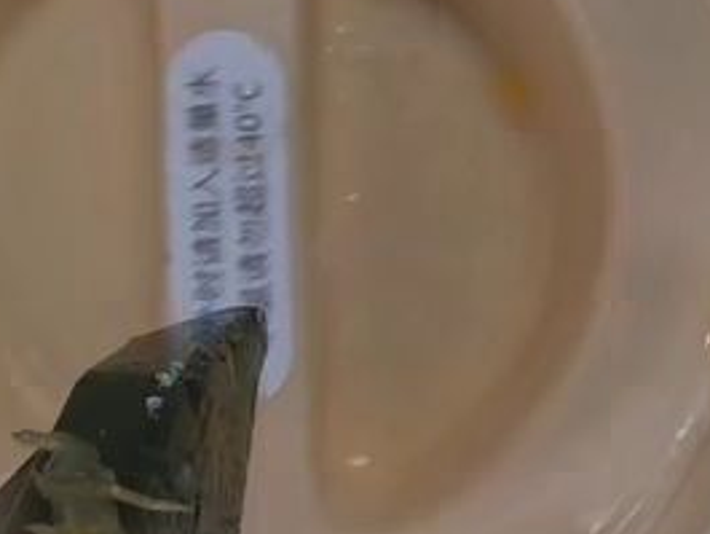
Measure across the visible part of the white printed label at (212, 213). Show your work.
True span ≈ 1.2 cm
Opposite edges: (170, 215), (288, 211)
Span in the image = √((288 - 170)² + (215 - 211)²) = 118 px
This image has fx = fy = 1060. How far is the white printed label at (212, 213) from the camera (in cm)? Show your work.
Distance from the camera = focal length · true span / span in the image = 1060 · 1.2 / 118 = 10.8 cm
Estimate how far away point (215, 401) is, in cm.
8.8
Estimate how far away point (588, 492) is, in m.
0.11
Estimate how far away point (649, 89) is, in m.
0.12
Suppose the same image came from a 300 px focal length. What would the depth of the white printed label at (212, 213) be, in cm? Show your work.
Distance from the camera = focal length · true span / span in the image = 300 · 1.2 / 118 = 3.1 cm
